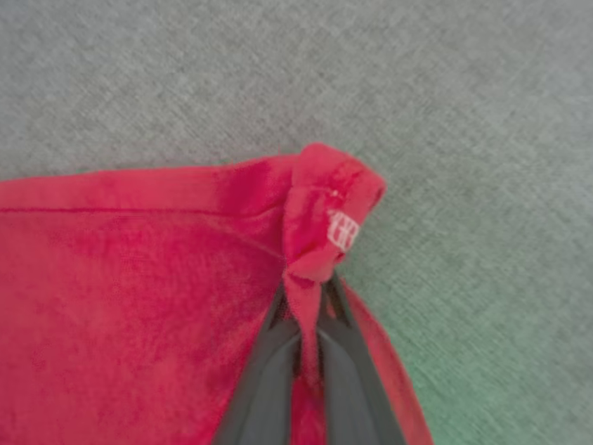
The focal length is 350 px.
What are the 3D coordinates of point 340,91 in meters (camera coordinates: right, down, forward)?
(0.013, -0.039, 0.102)

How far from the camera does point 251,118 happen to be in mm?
101

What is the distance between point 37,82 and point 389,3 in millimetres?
106

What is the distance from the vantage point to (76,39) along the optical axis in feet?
0.321

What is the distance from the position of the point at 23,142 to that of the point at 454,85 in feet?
0.421

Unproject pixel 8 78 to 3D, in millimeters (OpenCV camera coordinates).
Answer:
(-84, -42, 97)

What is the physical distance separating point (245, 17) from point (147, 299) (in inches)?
3.37

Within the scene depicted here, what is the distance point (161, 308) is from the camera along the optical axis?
98 mm

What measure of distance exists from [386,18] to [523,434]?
0.137 m

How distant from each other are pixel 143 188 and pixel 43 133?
0.035 meters

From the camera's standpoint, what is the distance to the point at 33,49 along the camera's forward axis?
97mm

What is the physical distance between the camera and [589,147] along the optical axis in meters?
0.107

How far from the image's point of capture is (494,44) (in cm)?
10.4

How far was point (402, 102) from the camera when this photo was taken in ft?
0.338

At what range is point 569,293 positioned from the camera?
0.355ft

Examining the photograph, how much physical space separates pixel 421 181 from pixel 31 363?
0.406 ft

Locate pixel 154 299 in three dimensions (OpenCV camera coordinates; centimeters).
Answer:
(-3.9, 2.1, 9.8)

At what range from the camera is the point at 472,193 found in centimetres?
10.5
